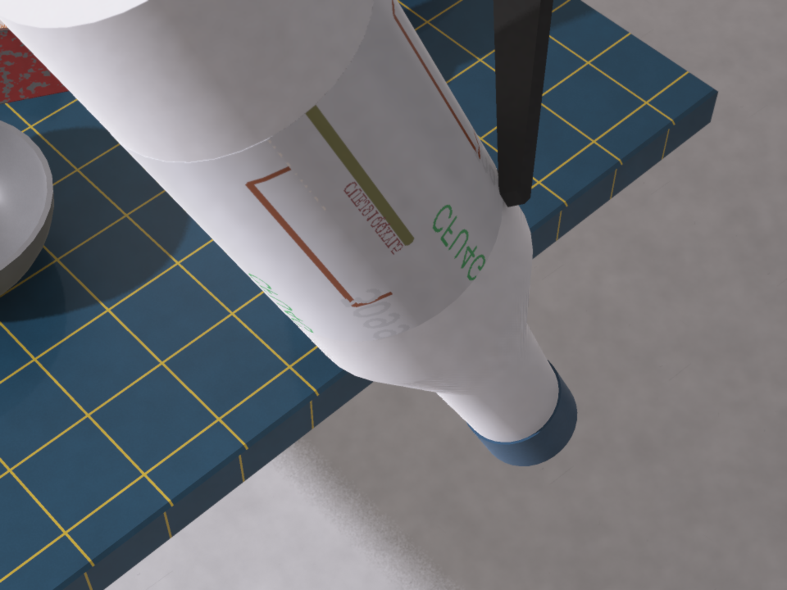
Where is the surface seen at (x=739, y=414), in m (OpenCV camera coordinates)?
(0.376, 0.130, 1.555)

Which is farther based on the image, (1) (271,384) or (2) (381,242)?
(1) (271,384)

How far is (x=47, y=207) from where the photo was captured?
713 millimetres

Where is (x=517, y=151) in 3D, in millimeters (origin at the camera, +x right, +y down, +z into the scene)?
(28, -32, 322)

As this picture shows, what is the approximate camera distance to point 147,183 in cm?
78.8

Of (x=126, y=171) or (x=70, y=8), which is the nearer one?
(x=70, y=8)

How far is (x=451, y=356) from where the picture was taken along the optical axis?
32.9 centimetres

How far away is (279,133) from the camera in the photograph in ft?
0.83

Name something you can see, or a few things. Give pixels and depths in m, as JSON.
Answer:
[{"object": "bottle", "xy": [328, 186], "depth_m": 0.269}]

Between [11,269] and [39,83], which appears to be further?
[39,83]

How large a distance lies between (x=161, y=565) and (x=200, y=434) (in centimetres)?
79.3

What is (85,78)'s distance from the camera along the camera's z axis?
9.47 inches

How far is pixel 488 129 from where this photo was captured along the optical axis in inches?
32.06

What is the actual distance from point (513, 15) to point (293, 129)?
0.10m

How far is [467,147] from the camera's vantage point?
11.89 inches

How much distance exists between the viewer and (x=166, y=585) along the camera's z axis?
4.690 feet

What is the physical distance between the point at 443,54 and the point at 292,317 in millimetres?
551

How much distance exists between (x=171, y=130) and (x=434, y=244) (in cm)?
7.0
